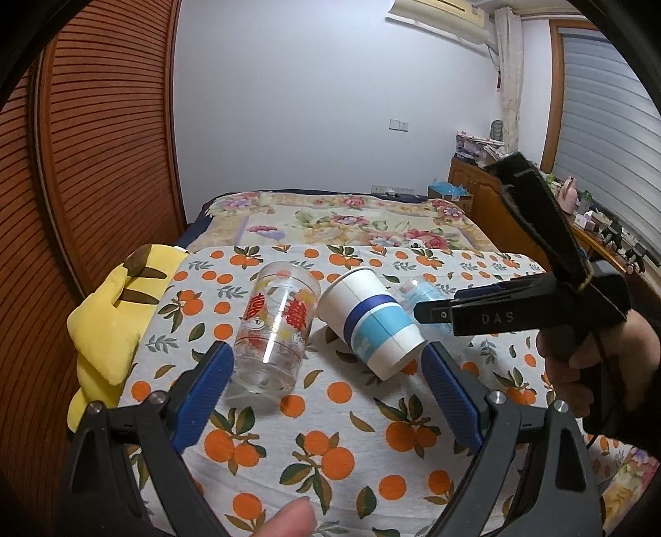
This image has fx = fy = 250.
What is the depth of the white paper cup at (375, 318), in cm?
20.4
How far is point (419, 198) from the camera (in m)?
1.758
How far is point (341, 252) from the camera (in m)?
0.369
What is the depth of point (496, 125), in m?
1.624
